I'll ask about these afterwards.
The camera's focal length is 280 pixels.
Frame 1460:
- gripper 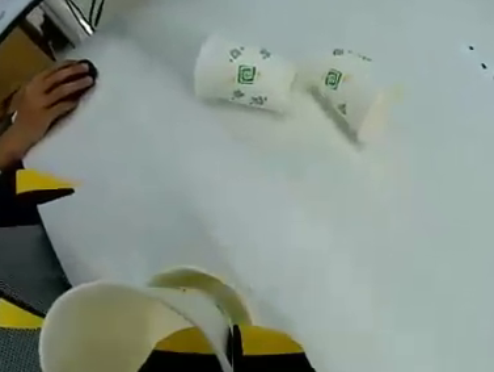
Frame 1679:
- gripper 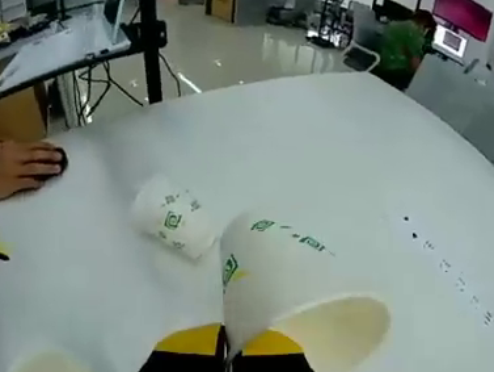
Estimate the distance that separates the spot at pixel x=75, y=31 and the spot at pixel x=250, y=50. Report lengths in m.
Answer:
roughly 2.840 m
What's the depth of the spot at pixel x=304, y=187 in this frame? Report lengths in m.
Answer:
It's roughly 0.419 m from the lens.
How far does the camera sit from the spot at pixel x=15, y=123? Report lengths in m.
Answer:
It's roughly 1.281 m from the lens.
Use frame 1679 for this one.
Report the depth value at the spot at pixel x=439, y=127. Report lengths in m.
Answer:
Maybe 0.702 m.
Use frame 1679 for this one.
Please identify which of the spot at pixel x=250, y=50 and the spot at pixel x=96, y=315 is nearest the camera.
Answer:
The spot at pixel x=96, y=315 is closer to the camera.
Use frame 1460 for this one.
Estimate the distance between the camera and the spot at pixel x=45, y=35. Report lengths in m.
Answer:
The spot at pixel x=45, y=35 sits about 1.397 m away.
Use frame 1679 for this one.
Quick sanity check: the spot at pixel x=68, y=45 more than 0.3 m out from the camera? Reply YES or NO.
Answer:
YES
